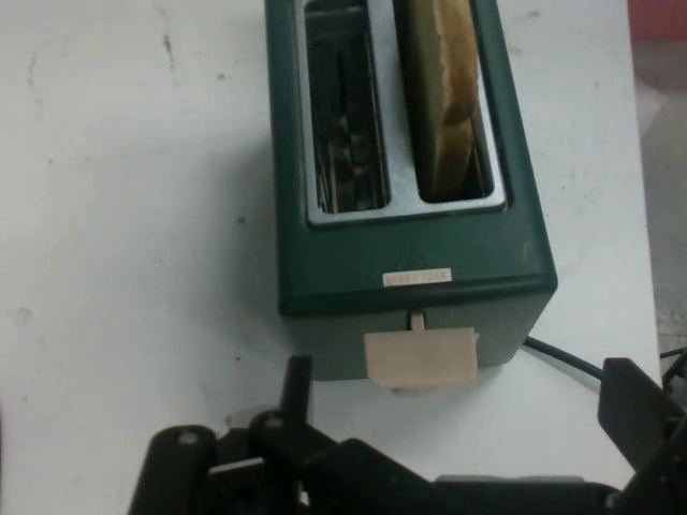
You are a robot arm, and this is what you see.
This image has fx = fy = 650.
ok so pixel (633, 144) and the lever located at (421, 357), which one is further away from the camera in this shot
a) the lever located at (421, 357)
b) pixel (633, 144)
b

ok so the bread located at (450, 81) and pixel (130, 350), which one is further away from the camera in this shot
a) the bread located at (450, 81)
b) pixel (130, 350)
b

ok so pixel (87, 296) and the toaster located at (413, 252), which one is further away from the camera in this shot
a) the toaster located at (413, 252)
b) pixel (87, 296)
b

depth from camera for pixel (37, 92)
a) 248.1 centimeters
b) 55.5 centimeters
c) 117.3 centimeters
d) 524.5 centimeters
b

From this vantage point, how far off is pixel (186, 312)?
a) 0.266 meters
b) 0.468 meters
b

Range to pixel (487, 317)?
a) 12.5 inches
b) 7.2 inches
a

